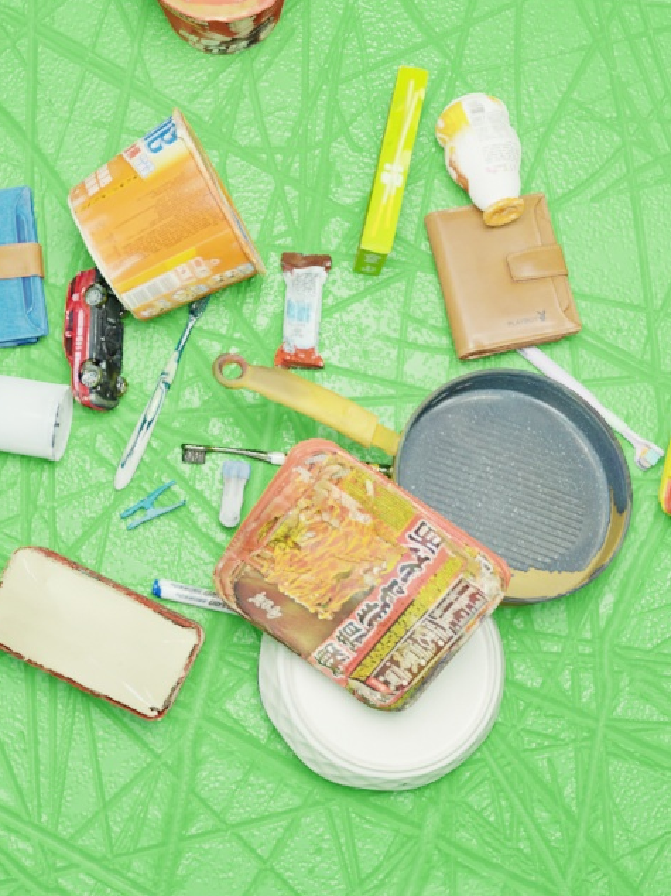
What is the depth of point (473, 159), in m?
1.05
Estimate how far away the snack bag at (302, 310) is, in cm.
109.7
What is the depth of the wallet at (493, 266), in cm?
109.1
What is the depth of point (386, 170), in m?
1.06
